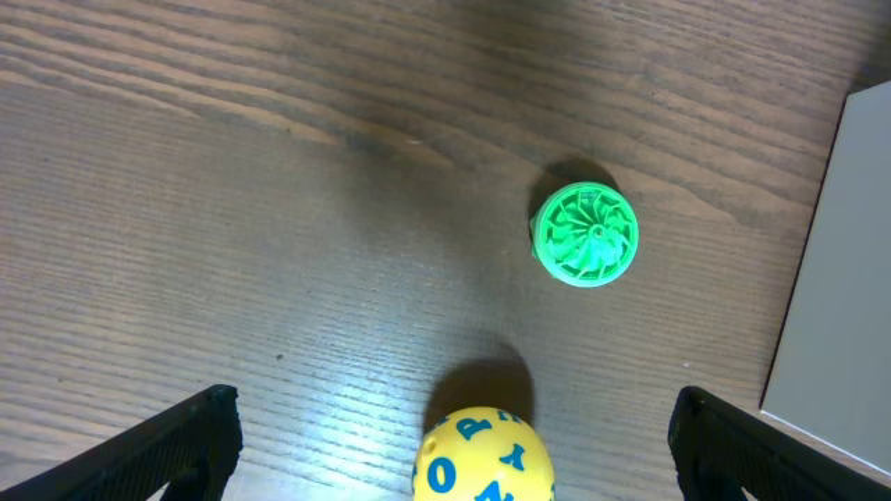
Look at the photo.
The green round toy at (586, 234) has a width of 5.2 cm.
